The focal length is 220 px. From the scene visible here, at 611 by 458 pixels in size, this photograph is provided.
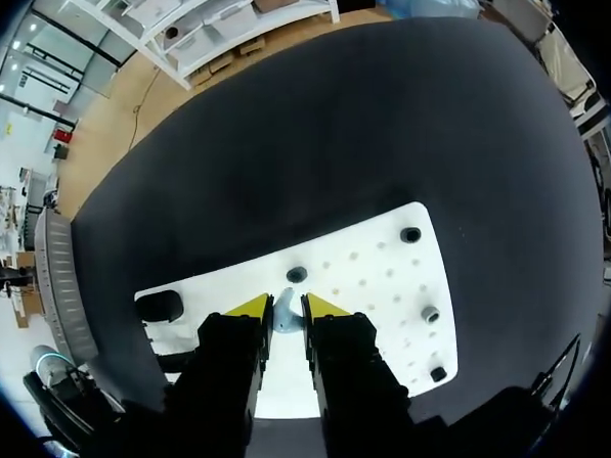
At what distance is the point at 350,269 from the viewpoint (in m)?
0.143

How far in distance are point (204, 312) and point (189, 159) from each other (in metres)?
0.144

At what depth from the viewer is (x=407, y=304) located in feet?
0.440

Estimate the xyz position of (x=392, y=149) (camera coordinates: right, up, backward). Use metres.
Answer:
(0.066, 0.058, -0.145)

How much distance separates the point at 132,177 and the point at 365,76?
28.5 cm

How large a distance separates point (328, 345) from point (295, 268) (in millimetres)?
76

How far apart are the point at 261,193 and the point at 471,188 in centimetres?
16.8

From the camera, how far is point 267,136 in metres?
0.165

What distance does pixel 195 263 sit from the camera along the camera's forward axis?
17.5 cm

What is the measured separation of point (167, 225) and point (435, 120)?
263mm

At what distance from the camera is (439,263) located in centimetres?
13.1

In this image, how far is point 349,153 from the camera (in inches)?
5.96

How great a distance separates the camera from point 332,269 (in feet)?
0.478

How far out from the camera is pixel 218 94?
181 millimetres

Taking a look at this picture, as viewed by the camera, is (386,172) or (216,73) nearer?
(386,172)

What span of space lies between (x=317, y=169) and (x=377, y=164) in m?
0.044

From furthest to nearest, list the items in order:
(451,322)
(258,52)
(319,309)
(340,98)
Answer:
1. (258,52)
2. (340,98)
3. (451,322)
4. (319,309)

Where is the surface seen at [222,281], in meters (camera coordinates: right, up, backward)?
(-0.066, -0.043, -0.162)

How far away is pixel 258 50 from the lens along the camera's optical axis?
1.038 m

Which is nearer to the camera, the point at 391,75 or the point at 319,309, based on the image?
the point at 319,309

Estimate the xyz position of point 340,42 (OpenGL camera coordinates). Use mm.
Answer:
(38, 188, -157)

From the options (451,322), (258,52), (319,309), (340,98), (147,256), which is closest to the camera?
(319,309)
